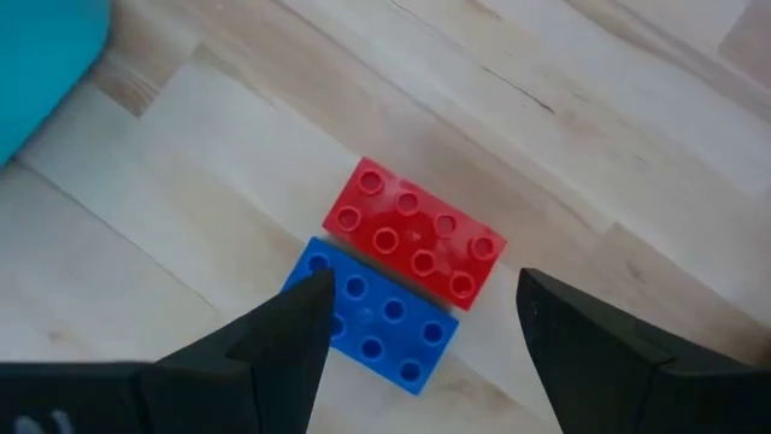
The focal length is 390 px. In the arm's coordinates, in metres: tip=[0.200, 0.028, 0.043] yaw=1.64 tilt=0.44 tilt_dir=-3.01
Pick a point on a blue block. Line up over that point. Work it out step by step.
Blue block: pixel (384, 324)
Where the gripper would land: (423, 277)
Error right in the picture ≈ -0.014 m
Error up in the picture ≈ -0.017 m
Picture right, in the arm's axes = (cos(yaw), sin(yaw)) = (cos(1.64), sin(1.64)) = (-0.069, 0.998)
Picture up, in the arm's axes = (-sin(yaw), cos(yaw)) = (-0.998, -0.069)
Move = error right × picture right + error up × picture up = -0.014 × (-0.069, 0.998) + (-0.017) × (-0.998, -0.069) = (0.018, -0.013) m
New position = tip + move = (0.200, 0.028) + (0.018, -0.013) = (0.218, 0.015) m
Length of the move = √(0.018² + (-0.013)²) = 0.022 m
Lined up before the move (within 0.02 m)? 0.022 ≥ 0.02, so no
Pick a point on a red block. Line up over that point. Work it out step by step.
Red block: pixel (415, 246)
Where the gripper would land: (423, 277)
Error right in the picture ≈ -0.003 m
Error up in the picture ≈ 0.011 m
Picture right, in the arm's axes = (cos(yaw), sin(yaw)) = (cos(1.64), sin(1.64)) = (-0.069, 0.998)
Picture up, in the arm's axes = (-sin(yaw), cos(yaw)) = (-0.998, -0.069)
Move = error right × picture right + error up × picture up = -0.003 × (-0.069, 0.998) + 0.011 × (-0.998, -0.069) = (-0.011, -0.004) m
New position = tip + move = (0.200, 0.028) + (-0.011, -0.004) = (0.189, 0.024) m
Length of the move = √((-0.011)² + (-0.004)²) = 0.012 m
Lined up before the move (within 0.02 m)? 0.012 < 0.02, so yes
